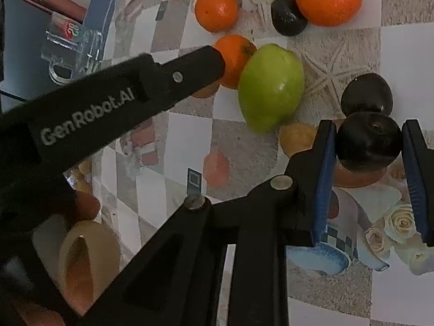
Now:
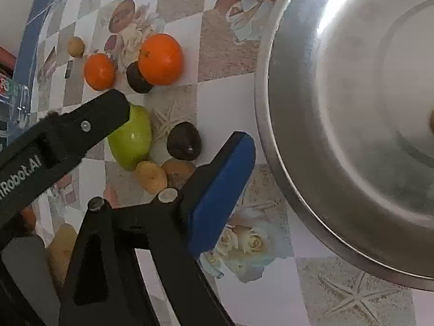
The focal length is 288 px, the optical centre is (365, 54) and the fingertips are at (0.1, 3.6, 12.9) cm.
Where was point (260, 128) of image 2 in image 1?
out of view
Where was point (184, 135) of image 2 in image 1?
[371, 88]
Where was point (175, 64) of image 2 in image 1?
[353, 0]
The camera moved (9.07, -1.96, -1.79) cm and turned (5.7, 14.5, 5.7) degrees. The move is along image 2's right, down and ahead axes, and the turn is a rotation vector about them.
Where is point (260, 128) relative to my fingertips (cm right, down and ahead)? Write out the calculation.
Same point in image 1: out of view, so can't triangulate
Estimated depth: about 13.8 cm
Right of the camera: about -5.4 cm
Down from the camera: about 3.8 cm
From the fingertips = (right, down, depth) - fingertips = (-5.4, 3.8, 13.8) - (0.1, 3.6, 12.9) = (-5.5, 0.2, 0.9) cm
Would the fingertips close on that exact spot? no
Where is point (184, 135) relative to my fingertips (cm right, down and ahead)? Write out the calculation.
Same point in image 1: (371, 88)
Lens distortion: too large to triangulate
Estimated depth: about 15.6 cm
Right of the camera: about -11.9 cm
Down from the camera: about 5.3 cm
From the fingertips = (right, down, depth) - fingertips = (-11.9, 5.3, 15.6) - (0.1, 3.6, 12.9) = (-12.0, 1.7, 2.7) cm
Would the fingertips close on that exact spot? no
